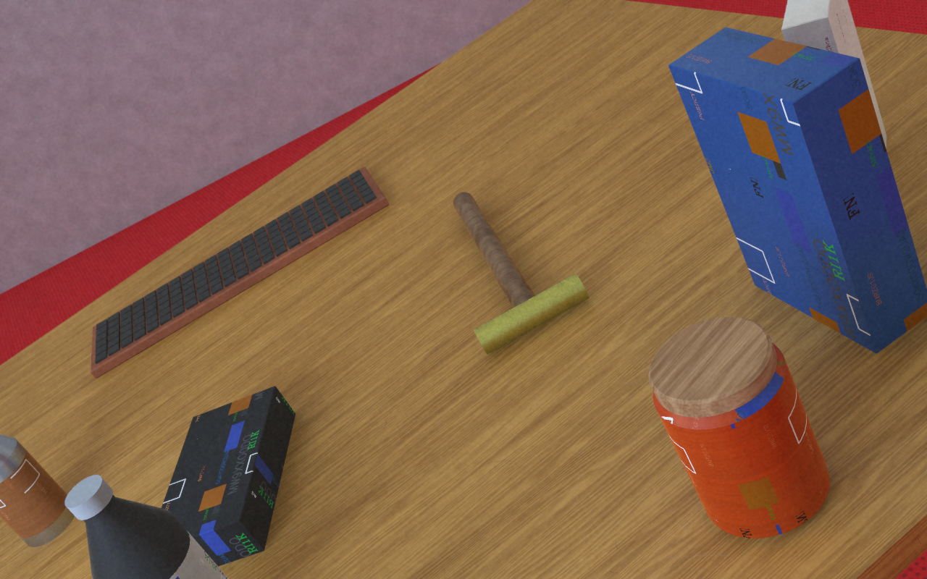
Using depth, how far is the keyboard at pixel [234, 270] from the jar at pixel [739, 427]? Roughly is fine.
Around 90 cm
Using depth, how far is the box at pixel [805, 181] from point [884, 256]? Roughly is fine.
Around 9 cm
Using depth, how far is point [225, 446] from point [718, 187]? Roughly is fine.
Around 51 cm
Using depth, how far is point [176, 450] from point [468, 77]? Roughly is fine.
Around 75 cm
Using depth, how far is point [281, 352] from point [419, 6]? Roughly is fine.
Around 337 cm
the camera and the box at pixel [805, 181] less than 150 cm apart?
Yes
What depth does the camera see the jar at pixel [739, 427] at? Roughly is fine.
Around 65 cm
what depth is the keyboard at pixel [234, 270] at
Roughly is fine.
Around 141 cm
